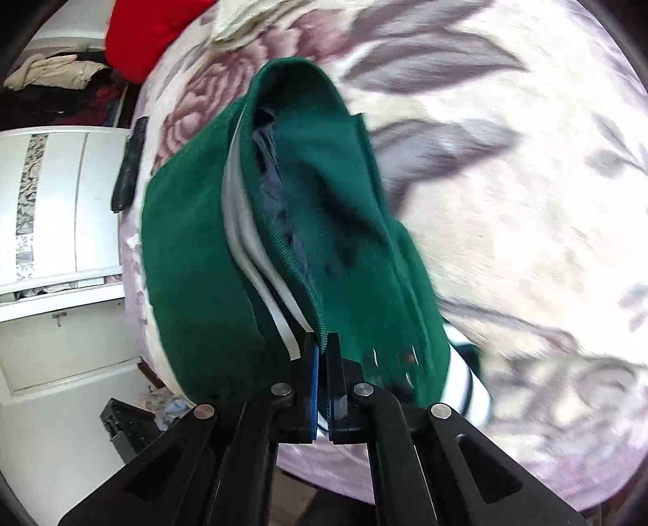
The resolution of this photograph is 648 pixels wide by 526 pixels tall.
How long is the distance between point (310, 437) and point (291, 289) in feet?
0.24

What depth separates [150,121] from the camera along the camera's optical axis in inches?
21.89

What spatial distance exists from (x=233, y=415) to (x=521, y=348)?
0.770 feet

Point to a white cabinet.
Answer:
[60, 202]

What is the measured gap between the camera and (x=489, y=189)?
6.91 inches

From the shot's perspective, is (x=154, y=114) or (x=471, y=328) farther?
(x=154, y=114)

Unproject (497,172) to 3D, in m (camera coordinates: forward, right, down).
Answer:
(0.169, 0.154, -0.089)

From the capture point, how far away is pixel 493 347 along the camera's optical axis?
0.601 ft

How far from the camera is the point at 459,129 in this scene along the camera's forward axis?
7.09 inches

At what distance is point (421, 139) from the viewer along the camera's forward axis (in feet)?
0.66

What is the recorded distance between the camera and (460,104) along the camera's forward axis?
17.4cm

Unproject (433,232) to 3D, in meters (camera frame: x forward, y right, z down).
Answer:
(0.210, 0.100, -0.037)

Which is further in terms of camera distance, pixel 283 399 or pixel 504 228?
pixel 504 228

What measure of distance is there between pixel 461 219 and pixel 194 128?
19.54 inches

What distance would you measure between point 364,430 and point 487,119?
259 millimetres

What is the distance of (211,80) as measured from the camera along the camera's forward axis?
1.186ft

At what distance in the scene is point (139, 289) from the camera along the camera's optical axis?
628 mm
